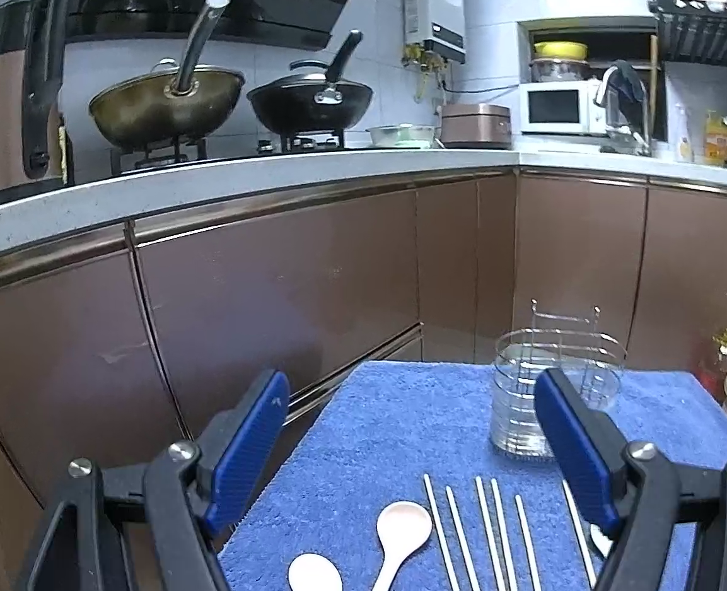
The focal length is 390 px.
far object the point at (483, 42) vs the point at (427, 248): point at (483, 42)
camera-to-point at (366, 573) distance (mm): 282
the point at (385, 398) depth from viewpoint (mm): 544
